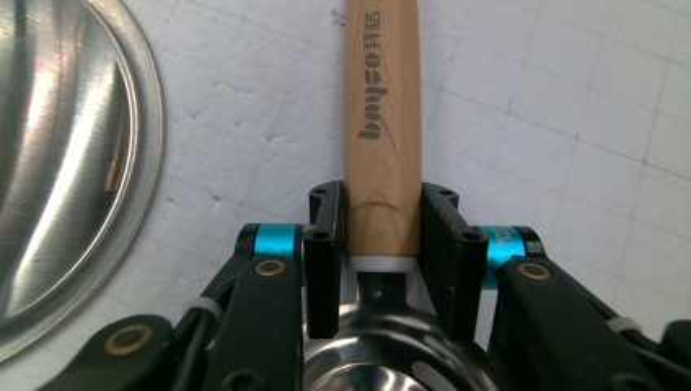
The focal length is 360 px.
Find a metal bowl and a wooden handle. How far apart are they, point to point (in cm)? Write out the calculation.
Metal bowl: pixel (80, 96), depth: about 11.1 cm
Wooden handle: pixel (382, 166), depth: about 8.7 cm
Difference in the image plane: about 9.6 cm
Depth difference = 11.1 - 8.7 = 2.4 cm
Total distance = sqrt(difference in the image plane^2 + depth difference^2) = sqrt(9.6^2 + 2.4^2) = 9.9 cm
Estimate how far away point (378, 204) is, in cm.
8.6
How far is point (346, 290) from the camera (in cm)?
9.2
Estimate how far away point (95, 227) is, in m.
0.106
